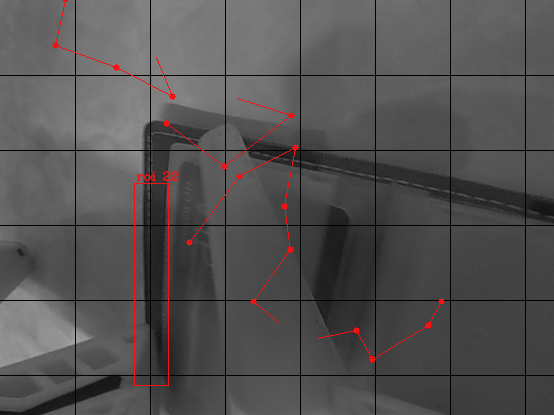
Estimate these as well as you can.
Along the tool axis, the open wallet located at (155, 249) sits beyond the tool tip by 6cm.
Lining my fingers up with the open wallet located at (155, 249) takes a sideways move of 3cm left.
